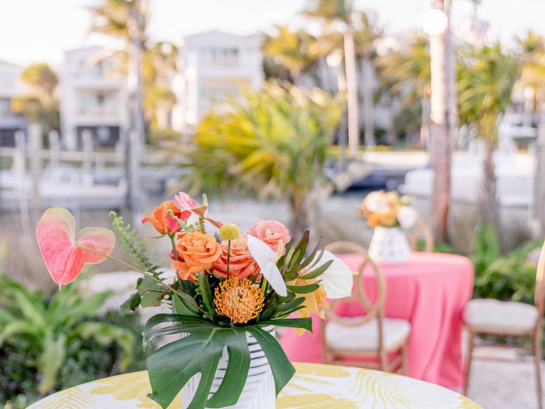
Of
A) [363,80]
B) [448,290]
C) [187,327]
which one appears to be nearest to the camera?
[187,327]

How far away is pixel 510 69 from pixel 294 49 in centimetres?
3183

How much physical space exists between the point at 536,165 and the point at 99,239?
659 cm

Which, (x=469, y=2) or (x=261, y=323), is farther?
(x=469, y=2)

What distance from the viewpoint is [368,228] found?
20.2ft

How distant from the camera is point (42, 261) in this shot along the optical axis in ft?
14.6

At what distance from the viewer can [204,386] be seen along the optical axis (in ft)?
3.83

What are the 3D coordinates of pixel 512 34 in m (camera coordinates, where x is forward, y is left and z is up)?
(7.68, -3.00, 2.12)

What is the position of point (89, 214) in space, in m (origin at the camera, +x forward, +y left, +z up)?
(5.71, 1.71, -0.10)

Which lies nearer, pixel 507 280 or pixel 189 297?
pixel 189 297

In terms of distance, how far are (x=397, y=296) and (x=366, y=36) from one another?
33.9 m

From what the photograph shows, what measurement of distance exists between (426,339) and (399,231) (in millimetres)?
698

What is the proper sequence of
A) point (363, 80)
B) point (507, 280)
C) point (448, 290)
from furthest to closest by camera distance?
1. point (363, 80)
2. point (507, 280)
3. point (448, 290)

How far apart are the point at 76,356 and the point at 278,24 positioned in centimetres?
3605

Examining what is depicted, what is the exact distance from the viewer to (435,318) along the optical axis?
11.5 feet

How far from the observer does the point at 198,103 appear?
114ft

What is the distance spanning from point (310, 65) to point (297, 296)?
3988cm

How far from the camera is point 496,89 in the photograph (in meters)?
6.51

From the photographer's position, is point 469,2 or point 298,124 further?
point 469,2

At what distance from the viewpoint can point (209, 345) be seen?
3.92ft

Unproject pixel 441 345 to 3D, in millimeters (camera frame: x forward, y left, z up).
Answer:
(3609, -996, -831)

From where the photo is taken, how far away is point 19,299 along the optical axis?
334cm

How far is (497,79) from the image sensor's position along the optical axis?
6.54 meters
